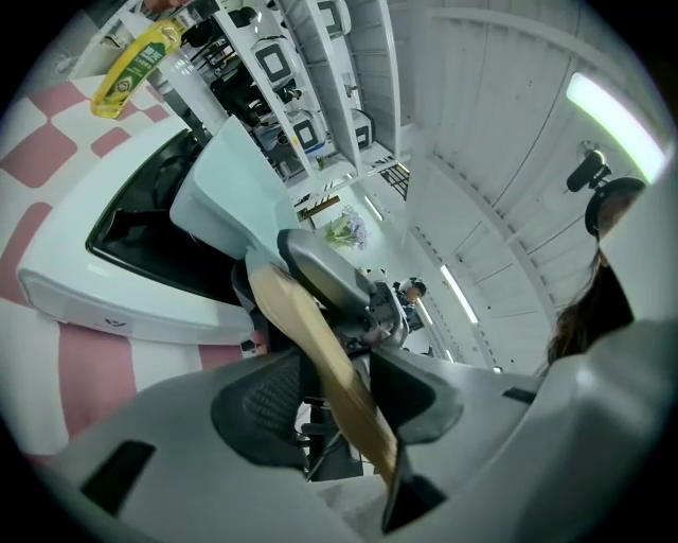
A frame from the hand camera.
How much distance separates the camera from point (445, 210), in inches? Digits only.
95.9
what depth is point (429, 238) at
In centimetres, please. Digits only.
342.8
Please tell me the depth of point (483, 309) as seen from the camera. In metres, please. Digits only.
2.435
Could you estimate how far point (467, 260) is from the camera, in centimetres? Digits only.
243.8
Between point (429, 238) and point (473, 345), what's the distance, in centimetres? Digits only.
295.1
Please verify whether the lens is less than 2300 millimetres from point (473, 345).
No
